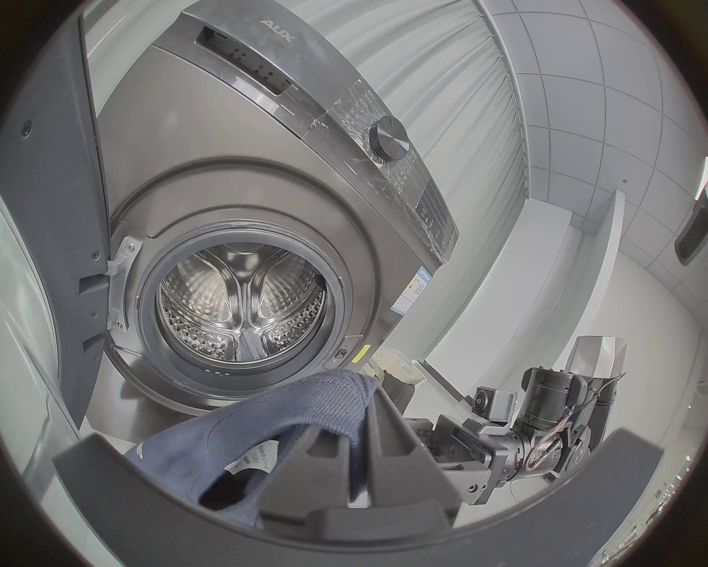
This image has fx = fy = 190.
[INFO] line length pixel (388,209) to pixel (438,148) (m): 1.07
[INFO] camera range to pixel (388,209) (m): 0.27
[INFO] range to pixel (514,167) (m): 1.50
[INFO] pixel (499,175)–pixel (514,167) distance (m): 0.47
